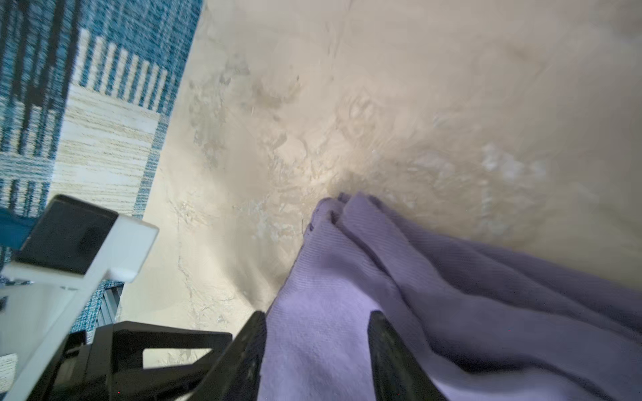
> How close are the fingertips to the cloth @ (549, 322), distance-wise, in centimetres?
10.0
